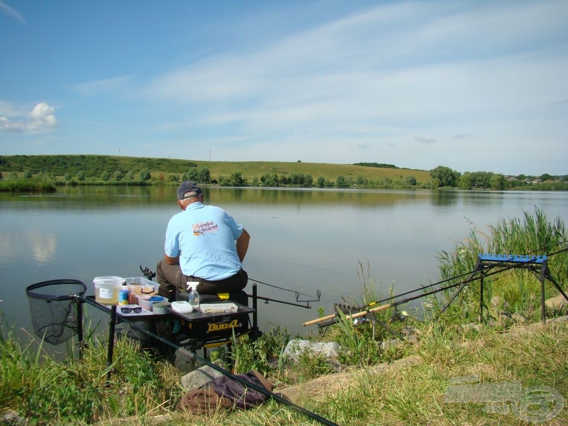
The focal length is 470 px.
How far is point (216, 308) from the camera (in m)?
3.74
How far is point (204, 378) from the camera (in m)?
3.39
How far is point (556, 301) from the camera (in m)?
4.96
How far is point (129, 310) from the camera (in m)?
3.56
